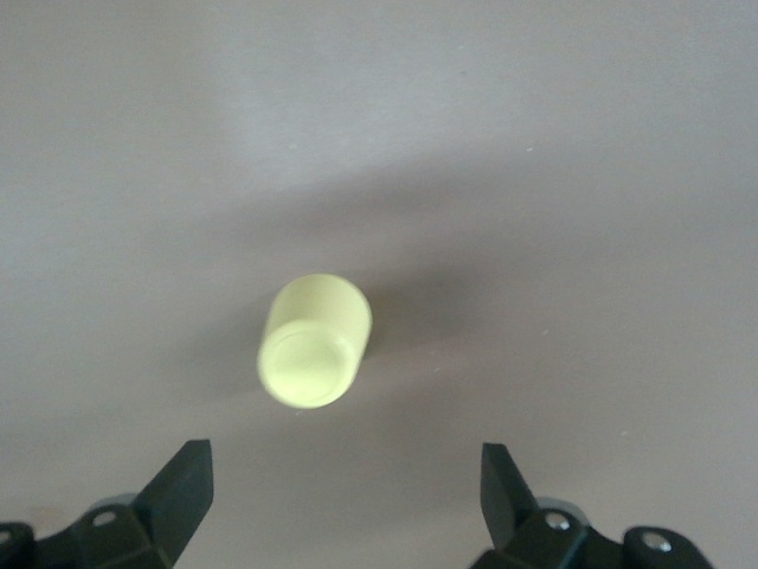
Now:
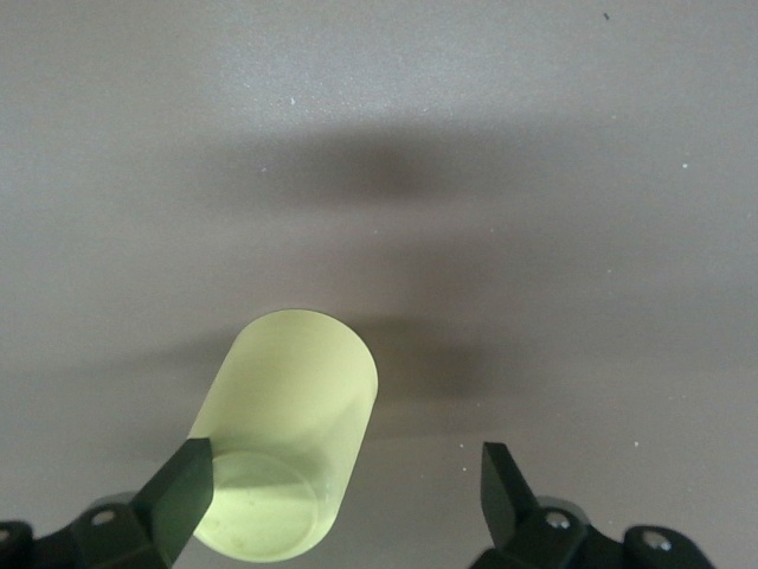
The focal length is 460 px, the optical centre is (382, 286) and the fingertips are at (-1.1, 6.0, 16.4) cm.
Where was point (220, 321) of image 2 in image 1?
[258, 295]
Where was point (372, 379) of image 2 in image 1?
[371, 317]
